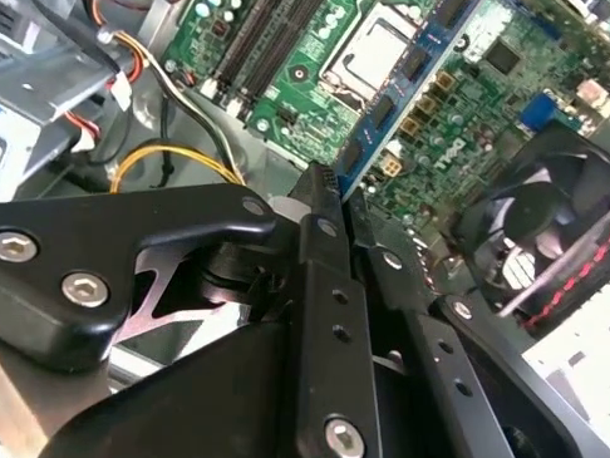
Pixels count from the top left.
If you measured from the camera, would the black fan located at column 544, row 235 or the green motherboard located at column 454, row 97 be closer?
black fan
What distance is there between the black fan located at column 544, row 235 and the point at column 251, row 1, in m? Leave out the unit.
0.215
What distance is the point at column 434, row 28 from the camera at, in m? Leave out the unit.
0.157
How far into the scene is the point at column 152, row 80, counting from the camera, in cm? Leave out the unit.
34.0
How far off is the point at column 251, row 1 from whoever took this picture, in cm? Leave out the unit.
30.2
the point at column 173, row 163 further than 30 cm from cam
Yep
